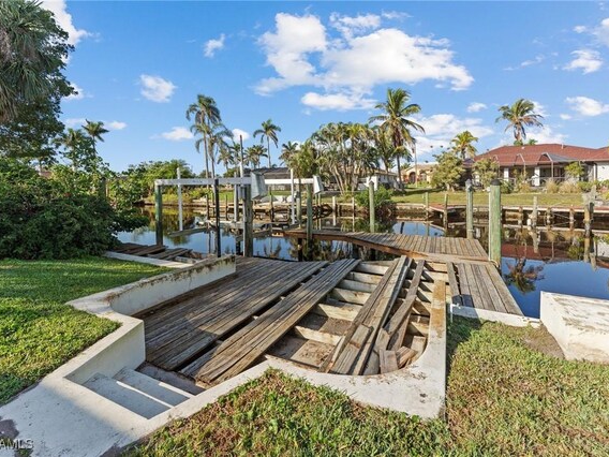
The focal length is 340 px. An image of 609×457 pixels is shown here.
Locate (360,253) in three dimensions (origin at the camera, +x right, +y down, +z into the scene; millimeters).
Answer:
(2502, 1119, 15321)

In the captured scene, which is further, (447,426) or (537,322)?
(537,322)

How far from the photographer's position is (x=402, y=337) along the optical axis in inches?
157

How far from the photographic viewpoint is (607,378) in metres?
2.66

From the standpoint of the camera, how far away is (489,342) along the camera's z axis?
342cm

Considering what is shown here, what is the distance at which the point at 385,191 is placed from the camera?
25.1 meters

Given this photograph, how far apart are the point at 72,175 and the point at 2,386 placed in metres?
8.13

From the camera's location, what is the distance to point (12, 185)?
746 cm

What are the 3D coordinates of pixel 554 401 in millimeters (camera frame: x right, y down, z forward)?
(1729, 1196, 2386)

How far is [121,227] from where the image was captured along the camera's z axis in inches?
375

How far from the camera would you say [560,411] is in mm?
2279

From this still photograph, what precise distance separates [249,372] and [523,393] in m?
2.03

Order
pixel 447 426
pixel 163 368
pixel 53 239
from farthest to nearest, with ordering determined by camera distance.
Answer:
pixel 53 239 > pixel 163 368 > pixel 447 426

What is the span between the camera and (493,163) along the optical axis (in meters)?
30.3

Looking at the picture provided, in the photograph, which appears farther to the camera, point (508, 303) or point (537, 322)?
point (508, 303)

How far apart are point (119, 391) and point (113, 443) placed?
0.90 m

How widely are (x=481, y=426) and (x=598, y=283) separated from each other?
10459 millimetres

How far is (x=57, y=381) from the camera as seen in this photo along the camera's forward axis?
2.47 metres

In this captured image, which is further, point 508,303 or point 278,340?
point 508,303

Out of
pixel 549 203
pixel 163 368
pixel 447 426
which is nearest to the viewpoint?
pixel 447 426

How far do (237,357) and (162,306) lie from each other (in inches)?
81.8

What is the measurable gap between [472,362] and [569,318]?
110 cm

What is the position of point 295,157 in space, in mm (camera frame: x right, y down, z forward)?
(-1140, -8848, 42617)
